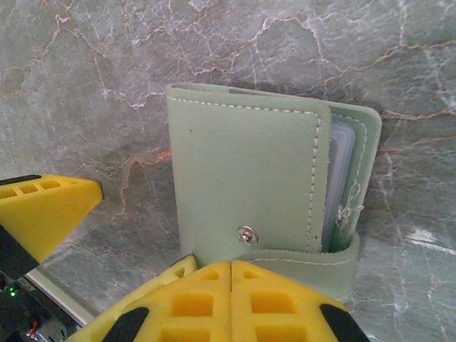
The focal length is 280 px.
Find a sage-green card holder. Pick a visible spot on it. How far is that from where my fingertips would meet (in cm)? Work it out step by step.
Where the fingertips would meet: at (231, 273), depth: about 9.3 cm
Sage-green card holder: at (251, 149), depth: about 9.3 cm
Forward = object depth - fingertip depth = 9.3 - 9.3 = 0.0 cm
Right of the fingertips: about 0.6 cm
Down from the fingertips: about -4.2 cm
Straight-line distance = sqrt(forward^2 + right^2 + down^2) = sqrt(0.0^2 + 0.6^2 + (-4.2)^2) = 4.2 cm
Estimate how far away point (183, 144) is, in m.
0.113
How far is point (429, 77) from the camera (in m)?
0.079
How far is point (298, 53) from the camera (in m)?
0.097
